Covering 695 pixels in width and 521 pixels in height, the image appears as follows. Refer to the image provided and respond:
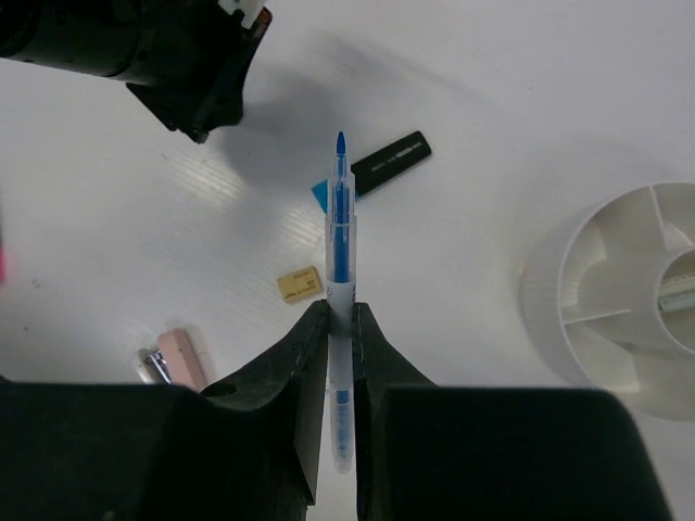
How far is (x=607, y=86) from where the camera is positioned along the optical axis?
363mm

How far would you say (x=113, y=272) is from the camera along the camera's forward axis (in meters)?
0.372

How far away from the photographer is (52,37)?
17.3 cm

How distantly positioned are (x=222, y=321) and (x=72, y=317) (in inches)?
5.33

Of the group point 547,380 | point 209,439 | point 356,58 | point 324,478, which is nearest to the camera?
point 209,439

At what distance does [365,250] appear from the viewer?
362 millimetres

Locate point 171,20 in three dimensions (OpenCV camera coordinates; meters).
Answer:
(-0.097, -0.123, 0.219)

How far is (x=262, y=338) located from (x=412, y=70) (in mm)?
266

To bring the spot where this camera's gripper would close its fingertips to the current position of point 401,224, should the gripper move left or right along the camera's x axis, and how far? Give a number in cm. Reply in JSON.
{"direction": "right", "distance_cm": 4.3}

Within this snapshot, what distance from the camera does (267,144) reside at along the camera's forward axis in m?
0.374

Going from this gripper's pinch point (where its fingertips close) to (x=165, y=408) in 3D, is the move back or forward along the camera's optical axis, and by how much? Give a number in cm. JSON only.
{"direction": "back", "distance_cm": 11.6}

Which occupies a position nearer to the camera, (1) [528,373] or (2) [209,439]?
(2) [209,439]

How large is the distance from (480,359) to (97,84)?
0.420m

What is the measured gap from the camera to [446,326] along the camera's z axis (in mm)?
354

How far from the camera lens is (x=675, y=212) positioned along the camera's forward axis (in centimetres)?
27.0

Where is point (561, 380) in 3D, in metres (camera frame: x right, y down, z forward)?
(0.167, 0.100, 0.344)

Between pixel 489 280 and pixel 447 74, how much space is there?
0.183 metres

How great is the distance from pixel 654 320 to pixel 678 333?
1.72 inches

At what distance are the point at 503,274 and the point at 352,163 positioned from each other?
0.158 metres

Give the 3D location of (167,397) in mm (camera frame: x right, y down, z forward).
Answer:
(-15, 11, 34)

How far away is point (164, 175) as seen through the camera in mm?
376

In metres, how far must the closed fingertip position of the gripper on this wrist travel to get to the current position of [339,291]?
0.013

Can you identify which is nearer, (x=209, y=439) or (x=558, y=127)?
(x=209, y=439)

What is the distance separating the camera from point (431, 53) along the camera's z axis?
37.3 centimetres

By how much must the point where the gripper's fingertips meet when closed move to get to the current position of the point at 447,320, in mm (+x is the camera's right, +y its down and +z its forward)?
(81, 34, 205)

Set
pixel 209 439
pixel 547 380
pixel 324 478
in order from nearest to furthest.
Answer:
pixel 209 439 → pixel 324 478 → pixel 547 380

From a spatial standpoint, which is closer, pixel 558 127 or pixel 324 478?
pixel 324 478
